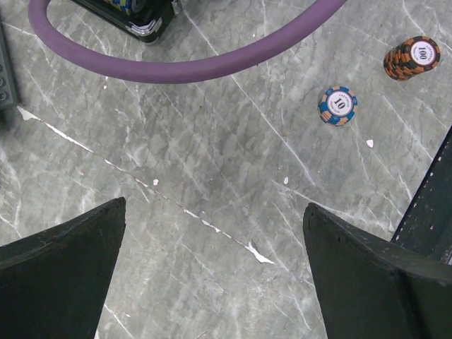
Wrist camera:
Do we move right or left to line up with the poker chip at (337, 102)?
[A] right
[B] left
[A] right
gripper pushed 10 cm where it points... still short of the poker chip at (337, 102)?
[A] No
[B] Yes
[B] Yes
